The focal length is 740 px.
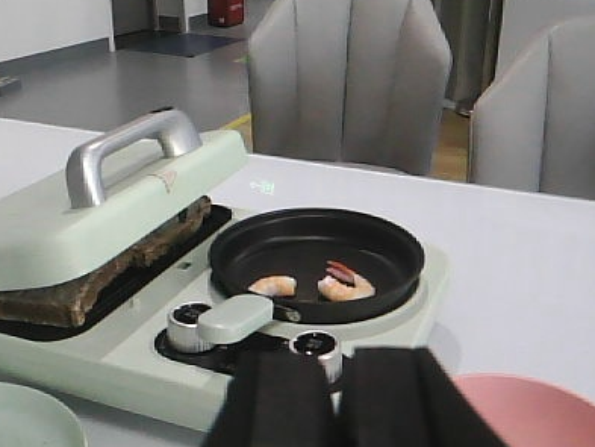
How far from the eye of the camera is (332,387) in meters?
0.445

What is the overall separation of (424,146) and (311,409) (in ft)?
5.549

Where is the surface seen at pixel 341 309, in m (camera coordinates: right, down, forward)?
(0.030, 0.058, 0.502)

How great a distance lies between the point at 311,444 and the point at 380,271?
504mm

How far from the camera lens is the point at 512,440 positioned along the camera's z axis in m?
0.433

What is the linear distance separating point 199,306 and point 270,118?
4.396ft

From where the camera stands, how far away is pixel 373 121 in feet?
6.012

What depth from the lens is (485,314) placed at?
2.101 ft

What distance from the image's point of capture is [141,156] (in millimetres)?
615

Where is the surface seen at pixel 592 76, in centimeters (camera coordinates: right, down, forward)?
(50.8, -25.3, 127.0)

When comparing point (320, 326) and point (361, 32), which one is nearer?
point (320, 326)

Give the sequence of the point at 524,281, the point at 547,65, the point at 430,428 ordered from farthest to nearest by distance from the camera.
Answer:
1. the point at 547,65
2. the point at 524,281
3. the point at 430,428

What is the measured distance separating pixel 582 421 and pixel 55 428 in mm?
321

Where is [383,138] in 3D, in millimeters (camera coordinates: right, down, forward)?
(213, -210, 1830)

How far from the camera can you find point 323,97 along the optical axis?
1.838m

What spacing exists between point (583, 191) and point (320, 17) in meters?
0.806

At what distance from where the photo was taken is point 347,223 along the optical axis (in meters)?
0.631

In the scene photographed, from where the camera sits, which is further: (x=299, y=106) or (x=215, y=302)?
(x=299, y=106)

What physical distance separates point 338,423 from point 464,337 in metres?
0.531

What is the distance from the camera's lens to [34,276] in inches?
18.25

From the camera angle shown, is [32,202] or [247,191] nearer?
[32,202]

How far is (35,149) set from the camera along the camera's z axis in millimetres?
1032

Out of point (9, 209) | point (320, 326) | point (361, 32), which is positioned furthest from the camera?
point (361, 32)
